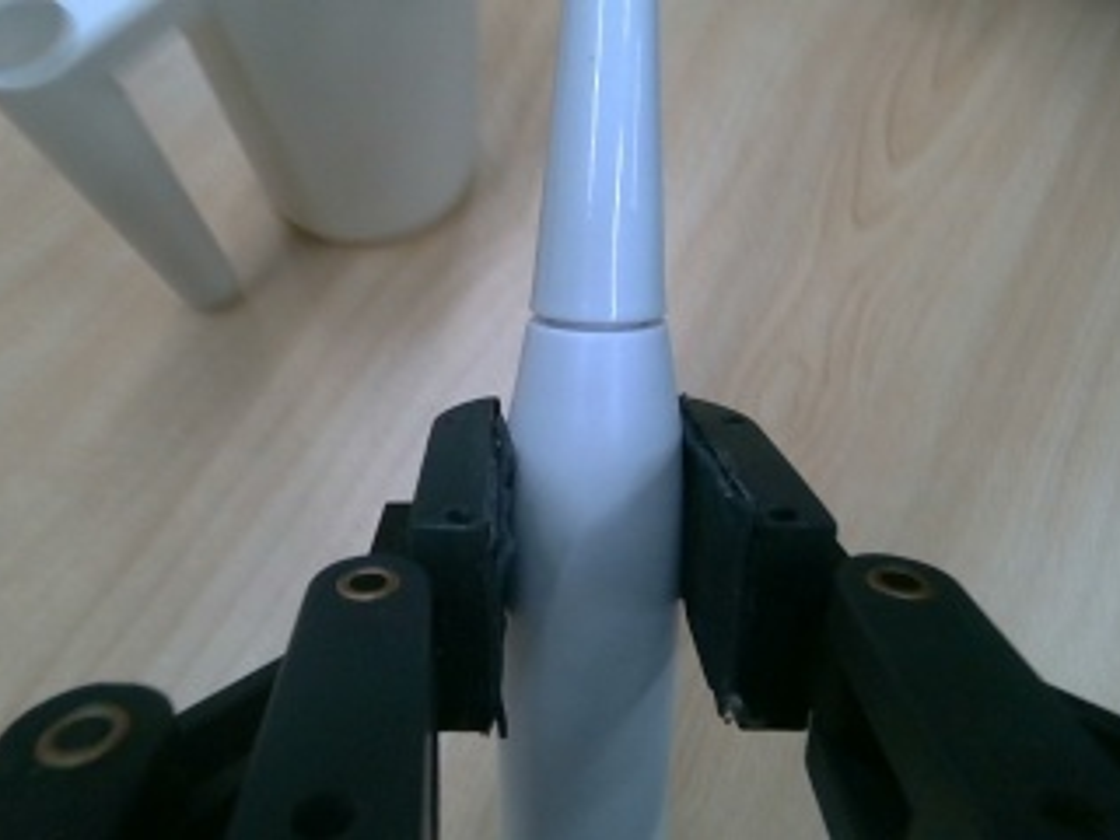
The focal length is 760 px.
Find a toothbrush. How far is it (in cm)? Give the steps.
Pixel: (593, 418)
Edge pixels: (512, 418), (677, 421)
Size in the image = √((677 - 512)² + (421 - 418)²) = 165 px
True size ≈ 2.0 cm
Distance from the camera = focal length · true size / size in the image = 760 · 2.0 / 165 = 9.2 cm
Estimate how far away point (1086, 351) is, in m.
0.226
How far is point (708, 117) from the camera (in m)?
0.253
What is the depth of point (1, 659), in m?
0.194
